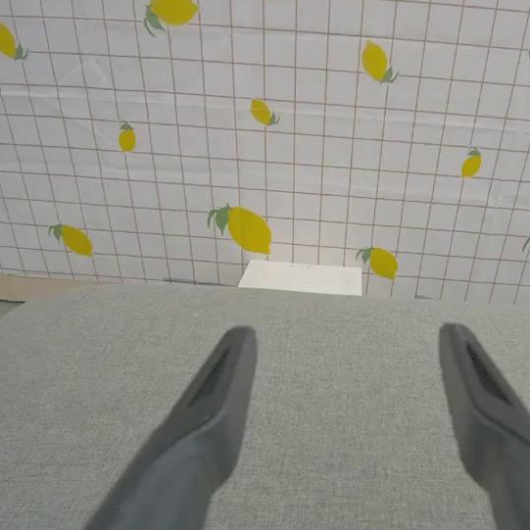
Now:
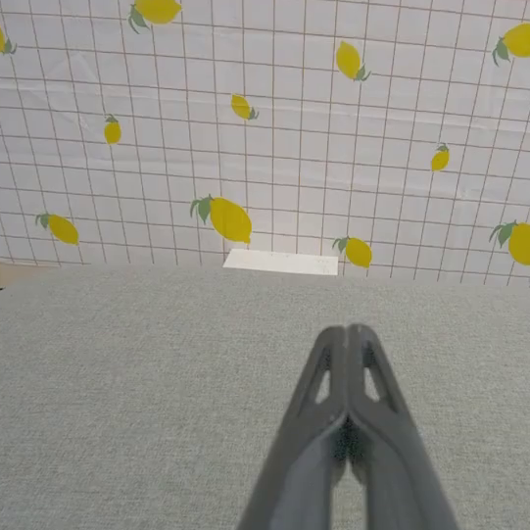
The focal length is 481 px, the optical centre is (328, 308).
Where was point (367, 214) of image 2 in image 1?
[393, 222]
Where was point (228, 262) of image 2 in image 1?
[248, 275]
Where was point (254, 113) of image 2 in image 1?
[274, 118]
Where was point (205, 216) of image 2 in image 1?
[223, 227]
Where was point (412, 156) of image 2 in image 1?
[442, 161]
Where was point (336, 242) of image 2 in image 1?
[360, 253]
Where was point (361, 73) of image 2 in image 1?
[389, 75]
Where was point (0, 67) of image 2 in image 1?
[11, 73]
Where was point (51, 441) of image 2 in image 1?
[51, 511]
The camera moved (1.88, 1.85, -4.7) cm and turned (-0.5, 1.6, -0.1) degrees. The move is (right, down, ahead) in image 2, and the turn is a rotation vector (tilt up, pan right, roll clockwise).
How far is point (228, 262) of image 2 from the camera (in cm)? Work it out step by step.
Same point in image 1: (248, 275)
Lens distortion: small
With the camera's turn undone = (248, 275) rotated by (0.5, -1.6, 0.1) degrees = (234, 270)
Parallax in y = 270 − 262 = 8 px, too small to triangulate
Estimated depth ≈ 93.6 cm
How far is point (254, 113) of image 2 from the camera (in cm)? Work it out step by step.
Same point in image 1: (274, 118)
Lens distortion: small
With the camera's turn undone = (274, 118) rotated by (0.5, -1.6, 0.1) degrees = (260, 112)
Parallax in x = 260 − 254 = 6 px, too small to triangulate
Estimated depth ≈ 83.5 cm
